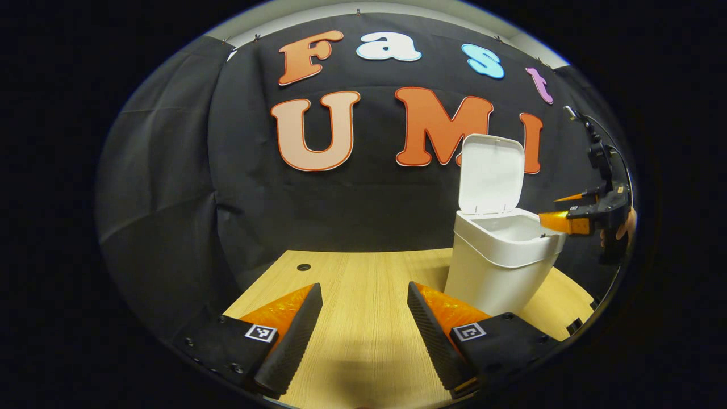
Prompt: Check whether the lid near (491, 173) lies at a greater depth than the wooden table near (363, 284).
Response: No.

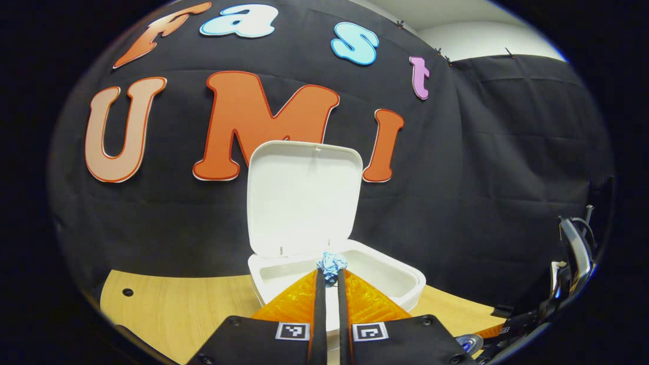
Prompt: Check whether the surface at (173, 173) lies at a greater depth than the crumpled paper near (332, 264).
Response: Yes.

